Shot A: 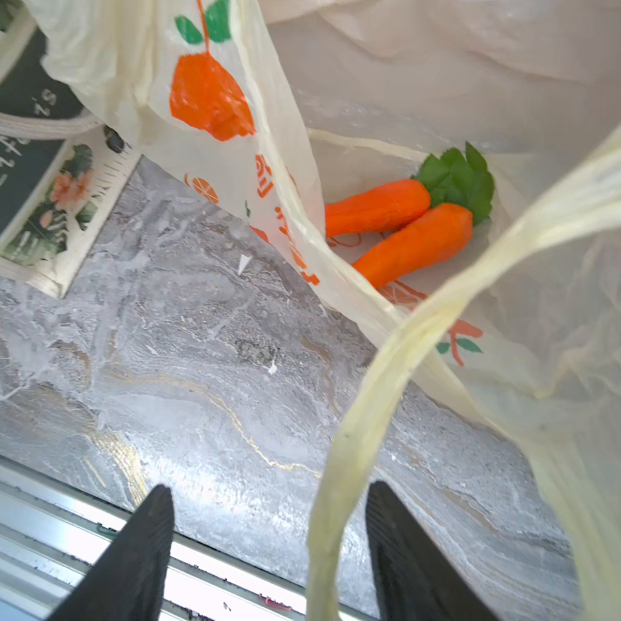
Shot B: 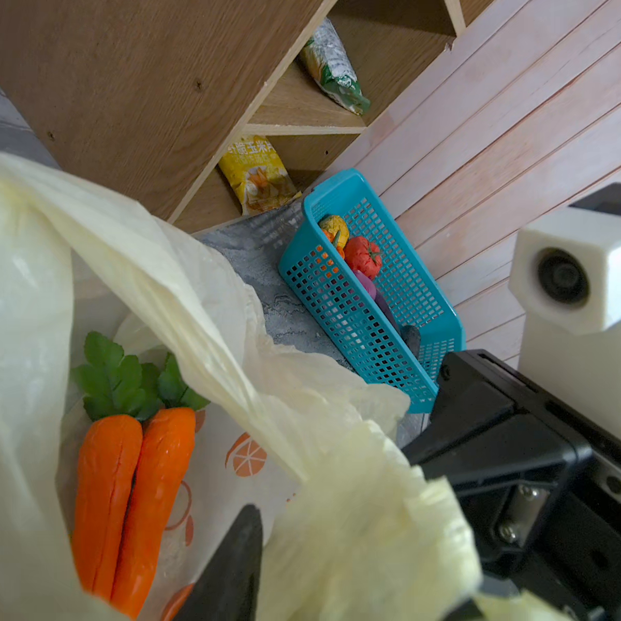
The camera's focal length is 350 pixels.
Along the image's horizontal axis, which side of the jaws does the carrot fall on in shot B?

left

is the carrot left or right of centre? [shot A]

right

